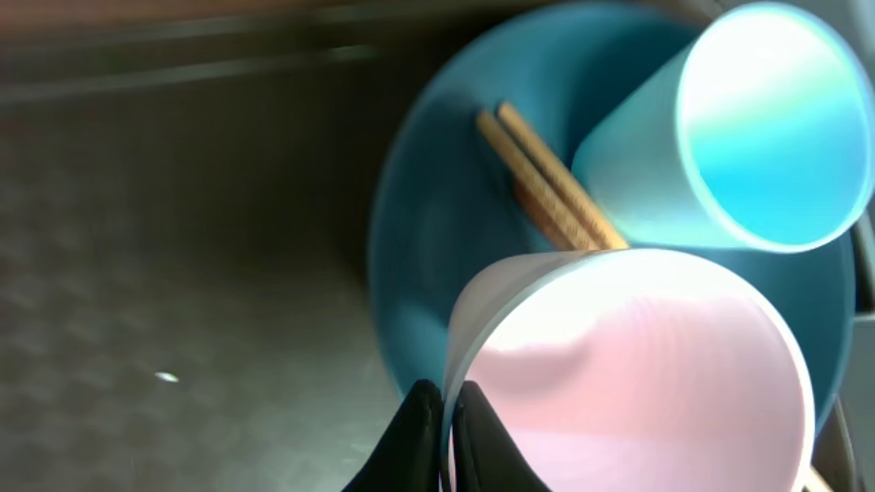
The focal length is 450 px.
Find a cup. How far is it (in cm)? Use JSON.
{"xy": [725, 163], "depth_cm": 18.4}
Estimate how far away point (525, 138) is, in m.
0.191
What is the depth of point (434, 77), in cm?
20.6
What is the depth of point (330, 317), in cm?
18.6
